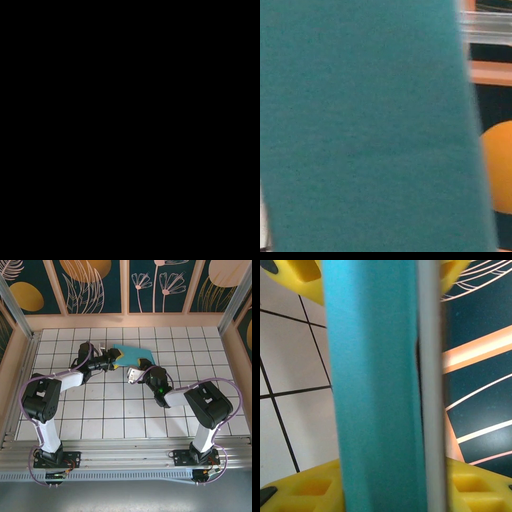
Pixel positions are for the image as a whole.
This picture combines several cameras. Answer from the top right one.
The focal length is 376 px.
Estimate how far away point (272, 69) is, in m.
0.051
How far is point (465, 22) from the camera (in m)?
0.699
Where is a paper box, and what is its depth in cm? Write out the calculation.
Location: (374, 170)
Opposite edges: (262, 195), (483, 161)
Apparent size = √((483 − 262)² + (195 − 161)²) = 224 px
Real size ≈ 3.1 cm
Distance = focal length × real size ÷ apparent size = 376 × 3.1 ÷ 224 = 5.2 cm
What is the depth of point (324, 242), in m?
0.053
